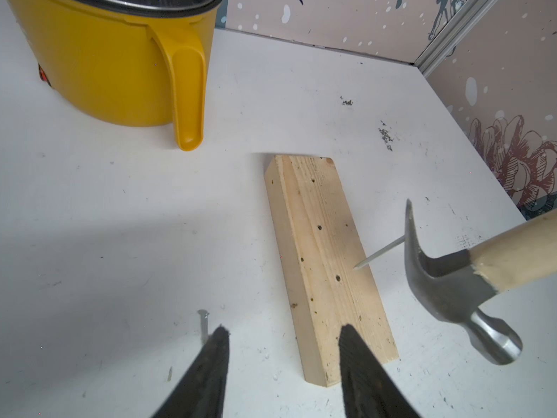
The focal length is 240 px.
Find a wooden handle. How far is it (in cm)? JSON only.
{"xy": [519, 266], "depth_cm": 14.9}
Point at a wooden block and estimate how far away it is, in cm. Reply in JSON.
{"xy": [333, 295], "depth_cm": 21.3}
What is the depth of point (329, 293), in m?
0.21
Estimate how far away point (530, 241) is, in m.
0.14
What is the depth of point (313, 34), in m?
0.51
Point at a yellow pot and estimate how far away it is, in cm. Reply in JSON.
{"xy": [123, 63], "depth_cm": 18.7}
